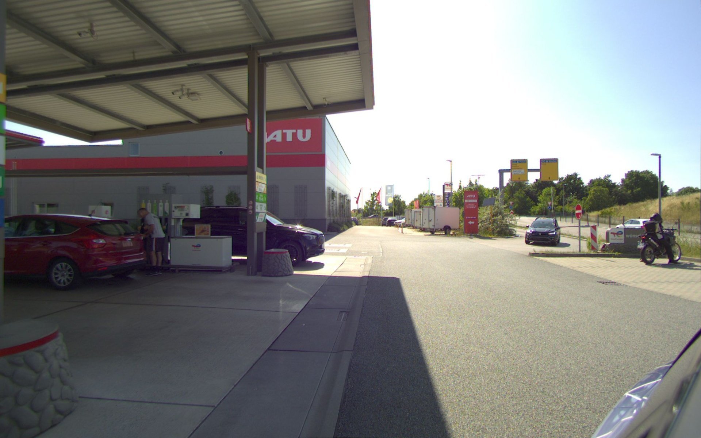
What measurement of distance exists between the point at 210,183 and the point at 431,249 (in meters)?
20.5

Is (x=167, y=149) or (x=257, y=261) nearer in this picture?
(x=257, y=261)

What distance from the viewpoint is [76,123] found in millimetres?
14714

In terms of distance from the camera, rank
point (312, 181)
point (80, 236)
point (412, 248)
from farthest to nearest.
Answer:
point (312, 181), point (412, 248), point (80, 236)

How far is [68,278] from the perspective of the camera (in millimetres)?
7071

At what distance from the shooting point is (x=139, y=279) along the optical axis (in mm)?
8458

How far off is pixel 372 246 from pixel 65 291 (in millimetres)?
13473

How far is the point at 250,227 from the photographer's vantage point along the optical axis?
30.1 ft

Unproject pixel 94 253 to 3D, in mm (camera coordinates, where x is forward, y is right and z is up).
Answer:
(7188, -4985, -731)

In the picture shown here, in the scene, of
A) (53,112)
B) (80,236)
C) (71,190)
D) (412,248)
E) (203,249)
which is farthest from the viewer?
(71,190)

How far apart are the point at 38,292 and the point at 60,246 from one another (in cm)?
89

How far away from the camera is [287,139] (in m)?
29.5

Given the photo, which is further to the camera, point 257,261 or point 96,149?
point 96,149

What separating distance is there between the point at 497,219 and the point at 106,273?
2939cm

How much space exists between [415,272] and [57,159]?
35.1m

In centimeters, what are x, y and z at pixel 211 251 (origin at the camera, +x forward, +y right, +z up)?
(946, -349, -91)

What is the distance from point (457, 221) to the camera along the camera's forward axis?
3234cm

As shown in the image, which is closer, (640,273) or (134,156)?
(640,273)

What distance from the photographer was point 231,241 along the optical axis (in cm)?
1129

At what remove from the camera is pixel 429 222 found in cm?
3156

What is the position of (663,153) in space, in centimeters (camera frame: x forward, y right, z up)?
(1917, 1681, 314)

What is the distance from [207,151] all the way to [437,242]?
65.7 ft

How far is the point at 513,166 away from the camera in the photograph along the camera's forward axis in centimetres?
5081
